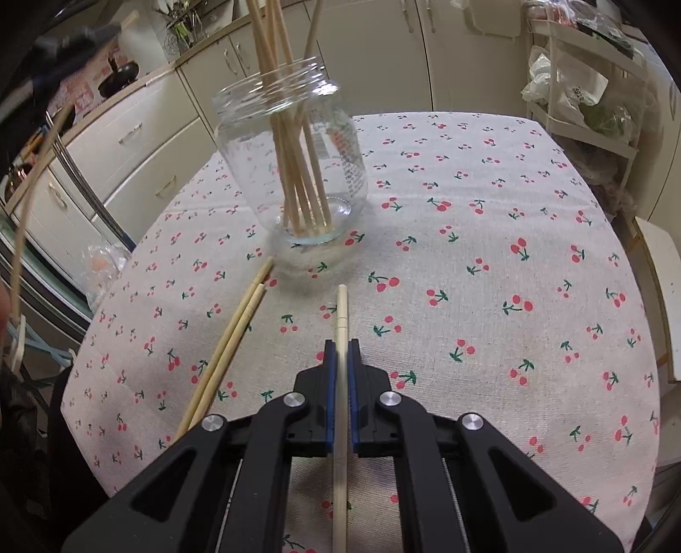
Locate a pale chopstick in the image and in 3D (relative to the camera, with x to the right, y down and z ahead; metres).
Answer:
(341, 306), at (0.000, 0.012, 0.140)

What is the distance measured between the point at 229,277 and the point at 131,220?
110.1 centimetres

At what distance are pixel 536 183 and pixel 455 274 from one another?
13.0cm

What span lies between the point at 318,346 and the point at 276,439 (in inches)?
3.05

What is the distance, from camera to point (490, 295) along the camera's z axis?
12.8 cm

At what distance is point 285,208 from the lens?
0.162 metres

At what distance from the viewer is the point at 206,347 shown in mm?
153

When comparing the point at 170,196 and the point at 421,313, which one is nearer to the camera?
the point at 421,313

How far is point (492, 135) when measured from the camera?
22.0 centimetres

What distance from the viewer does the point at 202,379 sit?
136mm

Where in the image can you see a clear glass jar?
(294, 166)

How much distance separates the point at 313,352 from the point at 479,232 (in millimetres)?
128

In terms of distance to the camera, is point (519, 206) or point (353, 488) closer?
point (353, 488)

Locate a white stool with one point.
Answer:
(664, 293)

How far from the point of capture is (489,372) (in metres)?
0.105

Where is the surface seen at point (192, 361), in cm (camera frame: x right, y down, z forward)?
(-10.0, 5.1, 14.9)

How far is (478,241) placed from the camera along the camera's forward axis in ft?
0.491

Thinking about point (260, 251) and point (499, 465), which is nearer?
point (499, 465)

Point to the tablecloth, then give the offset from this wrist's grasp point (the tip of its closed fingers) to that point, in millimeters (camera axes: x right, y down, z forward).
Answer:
[489, 255], offset (89, -55, 13)

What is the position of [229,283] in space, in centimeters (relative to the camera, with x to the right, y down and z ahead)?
(-8.4, -0.2, 18.3)

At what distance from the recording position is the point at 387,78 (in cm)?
69.8
